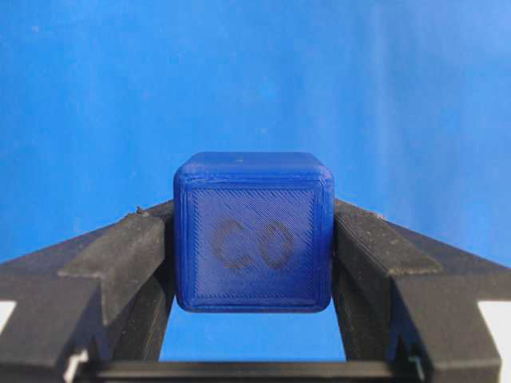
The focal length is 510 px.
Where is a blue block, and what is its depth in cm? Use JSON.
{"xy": [254, 211], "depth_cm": 13.1}
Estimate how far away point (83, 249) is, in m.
0.109
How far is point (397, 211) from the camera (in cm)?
38.3
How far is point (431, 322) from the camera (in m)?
0.087
